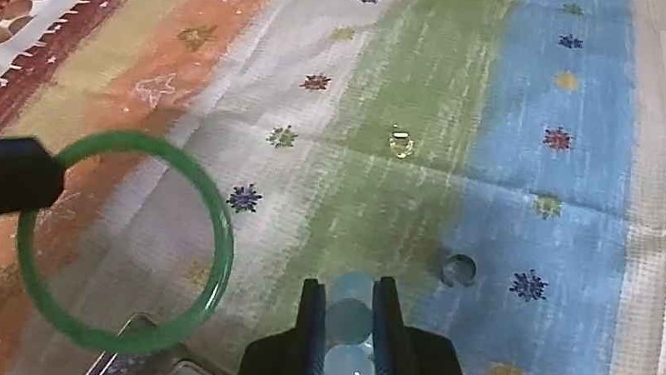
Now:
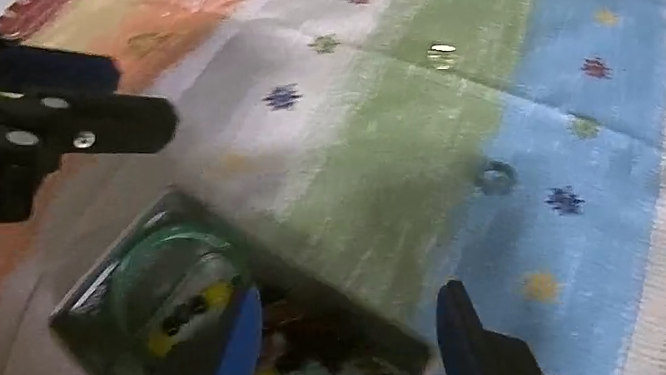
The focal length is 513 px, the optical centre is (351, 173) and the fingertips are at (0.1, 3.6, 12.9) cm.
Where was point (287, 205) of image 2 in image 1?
[254, 311]
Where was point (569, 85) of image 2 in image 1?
[530, 162]
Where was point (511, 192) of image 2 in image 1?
[474, 283]
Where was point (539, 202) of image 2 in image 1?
[502, 291]
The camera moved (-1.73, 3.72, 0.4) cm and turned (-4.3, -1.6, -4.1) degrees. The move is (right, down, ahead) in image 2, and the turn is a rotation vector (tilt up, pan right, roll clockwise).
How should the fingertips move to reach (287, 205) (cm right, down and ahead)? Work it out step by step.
In image 1: (254, 311)
Lens distortion: too large to triangulate
Depth by eye ≈ 29.4 cm
Right of the camera = (x − centre x) × depth ÷ focal length = (287 − 351) × 29.4 ÷ 513 = -3.7 cm
Down from the camera = (y − centre y) × depth ÷ focal length = (205 − 173) × 29.4 ÷ 513 = 1.8 cm
Offset = (right, down, depth) − fingertips = (-3.7, 1.8, 29.4) − (0.1, 3.6, 12.9) = (-3.8, -1.8, 16.5) cm
Would closing now pinch that exact spot? no
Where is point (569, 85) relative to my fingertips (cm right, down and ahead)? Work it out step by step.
In image 1: (530, 162)
Lens distortion: too large to triangulate
Depth by eye ≈ 33.0 cm
Right of the camera ≈ 15.2 cm
Down from the camera ≈ -6.1 cm
Offset = (right, down, depth) − fingertips = (15.2, -6.1, 33.0) − (0.1, 3.6, 12.9) = (15.1, -9.7, 20.1) cm
Would closing now pinch that exact spot? no
